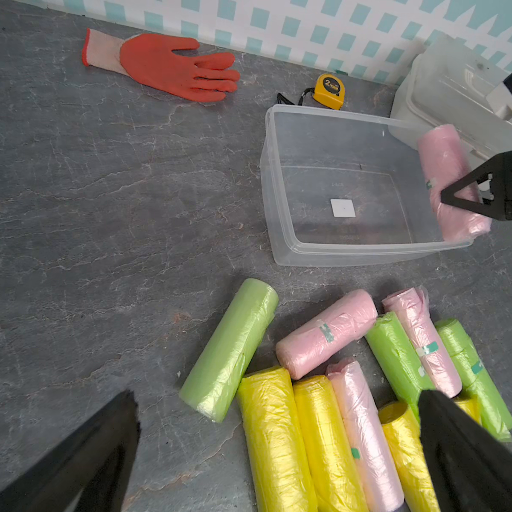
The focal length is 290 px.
What is the projected distance from the fingertips to the green roll near x=209, y=386 along the approach direction? Tell me briefly.
Answer:
13.3 centimeters in the pointing direction.
In which lateral direction, left or right, does the green roll near x=209, y=386 sit relative to the gripper? Tell me briefly.
Answer:
Left, as far as I can tell.
Say the move that gets the fingers lined up with the outermost yellow roll near x=283, y=484. Answer in a sentence.
Answer:
It needs 0.9 centimeters to the right and 22.2 centimeters down.
how far do the fingers have to go forward to get to the outermost yellow roll near x=283, y=484
Tell me briefly.
Answer:
The outermost yellow roll near x=283, y=484: 8.5 centimeters.
